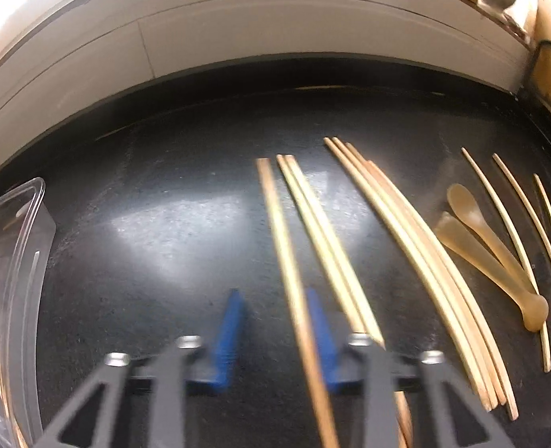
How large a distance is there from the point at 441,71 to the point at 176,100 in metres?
0.361

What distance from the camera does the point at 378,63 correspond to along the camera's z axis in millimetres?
239

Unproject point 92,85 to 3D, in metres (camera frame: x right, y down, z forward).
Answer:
(-0.201, -0.158, 0.182)

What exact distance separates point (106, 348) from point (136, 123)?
241mm

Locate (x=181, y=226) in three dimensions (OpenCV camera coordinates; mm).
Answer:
(-68, 1, 170)

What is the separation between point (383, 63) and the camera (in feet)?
0.780

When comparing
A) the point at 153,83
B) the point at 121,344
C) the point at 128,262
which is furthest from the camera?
the point at 153,83

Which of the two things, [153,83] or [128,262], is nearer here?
[128,262]

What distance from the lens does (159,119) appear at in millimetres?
244

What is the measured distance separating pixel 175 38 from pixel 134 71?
0.185 feet

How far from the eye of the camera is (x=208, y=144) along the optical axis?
21.6 centimetres

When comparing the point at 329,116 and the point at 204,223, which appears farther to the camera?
the point at 329,116

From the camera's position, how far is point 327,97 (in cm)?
25.0

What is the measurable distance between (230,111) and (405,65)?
234 mm

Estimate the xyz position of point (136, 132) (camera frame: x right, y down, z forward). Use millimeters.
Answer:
(-159, -107, 235)

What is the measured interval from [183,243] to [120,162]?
0.441 ft

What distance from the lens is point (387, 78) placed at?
258 millimetres

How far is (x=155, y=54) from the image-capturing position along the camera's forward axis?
18.6 cm

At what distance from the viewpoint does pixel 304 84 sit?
258 millimetres

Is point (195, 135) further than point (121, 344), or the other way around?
point (195, 135)

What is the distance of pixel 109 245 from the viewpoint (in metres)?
0.161

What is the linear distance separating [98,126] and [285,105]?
223 millimetres

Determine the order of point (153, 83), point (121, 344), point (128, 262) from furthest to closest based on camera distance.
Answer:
point (153, 83), point (128, 262), point (121, 344)
